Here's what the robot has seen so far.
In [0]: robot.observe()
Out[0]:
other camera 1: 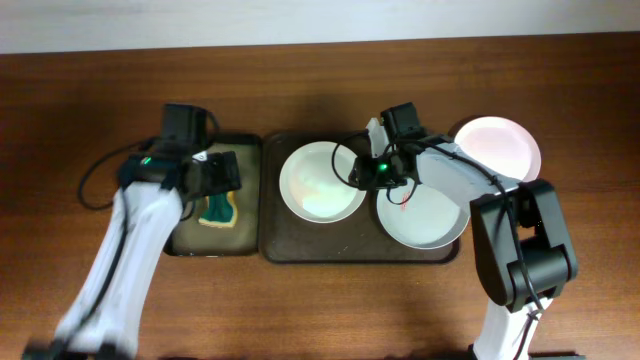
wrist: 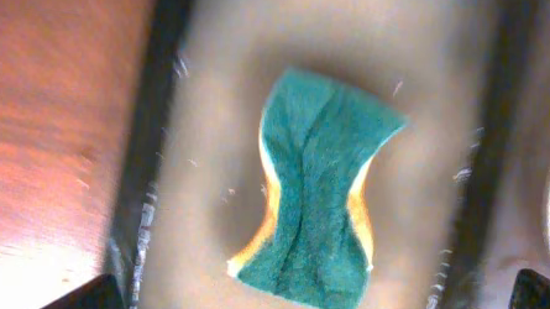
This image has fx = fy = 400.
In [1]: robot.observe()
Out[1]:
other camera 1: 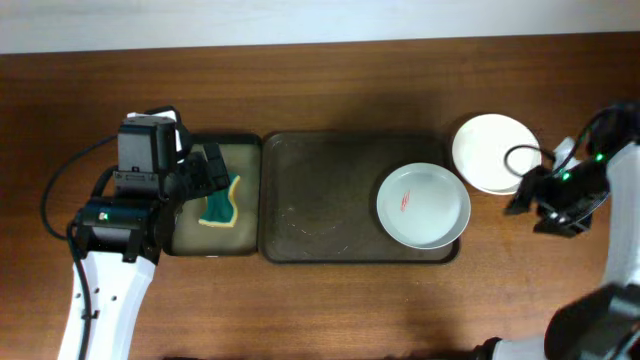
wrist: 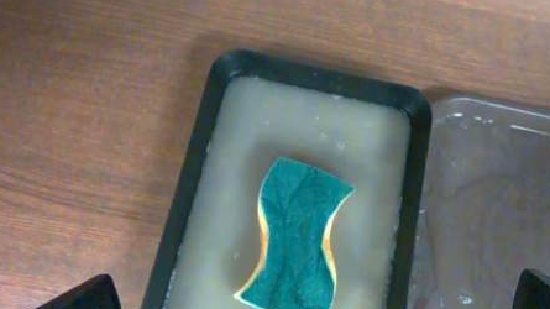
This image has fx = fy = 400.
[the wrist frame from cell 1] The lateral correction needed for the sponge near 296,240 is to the left.
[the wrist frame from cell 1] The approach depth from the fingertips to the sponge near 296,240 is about 7 inches.
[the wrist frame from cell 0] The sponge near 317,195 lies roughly 4 inches from the fingertips.
